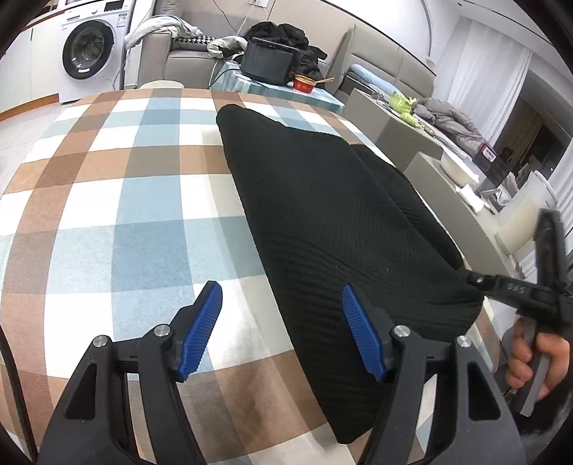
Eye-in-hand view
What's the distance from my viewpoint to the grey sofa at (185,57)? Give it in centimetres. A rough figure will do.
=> 113 centimeters
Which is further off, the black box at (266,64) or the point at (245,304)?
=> the black box at (266,64)
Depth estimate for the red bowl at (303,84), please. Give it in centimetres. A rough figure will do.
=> 103 centimeters
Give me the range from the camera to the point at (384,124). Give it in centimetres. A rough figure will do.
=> 80 centimeters
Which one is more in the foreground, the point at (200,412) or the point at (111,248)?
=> the point at (200,412)
